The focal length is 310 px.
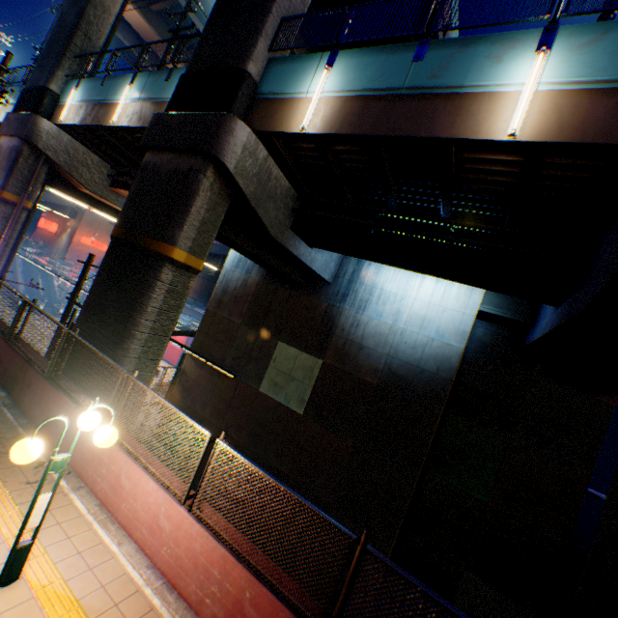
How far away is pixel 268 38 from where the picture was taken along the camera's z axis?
31.6 ft

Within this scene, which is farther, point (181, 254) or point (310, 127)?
point (181, 254)

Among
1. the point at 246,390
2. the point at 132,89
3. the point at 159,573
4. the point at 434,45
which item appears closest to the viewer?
the point at 159,573

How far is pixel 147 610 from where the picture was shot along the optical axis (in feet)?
13.8

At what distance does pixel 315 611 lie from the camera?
368 cm

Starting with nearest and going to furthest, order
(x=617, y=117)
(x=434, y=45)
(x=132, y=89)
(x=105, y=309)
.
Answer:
(x=617, y=117)
(x=434, y=45)
(x=105, y=309)
(x=132, y=89)

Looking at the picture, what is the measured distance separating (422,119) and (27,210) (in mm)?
20220

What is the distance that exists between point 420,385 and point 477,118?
1072 cm

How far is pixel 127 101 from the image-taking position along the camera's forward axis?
1329cm

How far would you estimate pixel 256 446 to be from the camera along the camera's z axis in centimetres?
1691

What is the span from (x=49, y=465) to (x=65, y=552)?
69.4 inches

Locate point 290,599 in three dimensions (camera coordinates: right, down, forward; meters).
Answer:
(-0.23, 3.60, 3.84)

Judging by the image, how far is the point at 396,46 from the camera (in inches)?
309

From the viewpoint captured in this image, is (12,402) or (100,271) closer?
(12,402)

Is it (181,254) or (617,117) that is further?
(181,254)

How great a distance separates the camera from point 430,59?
7.35 metres

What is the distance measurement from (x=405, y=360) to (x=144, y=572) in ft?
40.1

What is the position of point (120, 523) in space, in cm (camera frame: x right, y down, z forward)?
(-324, 369, 530)

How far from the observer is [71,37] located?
16.2 m

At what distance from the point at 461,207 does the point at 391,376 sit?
8263mm

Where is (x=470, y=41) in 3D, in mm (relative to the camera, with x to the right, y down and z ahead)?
(3668, -6077, 7008)

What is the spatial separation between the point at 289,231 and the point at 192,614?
11.0 meters

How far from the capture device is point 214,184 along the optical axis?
947 centimetres
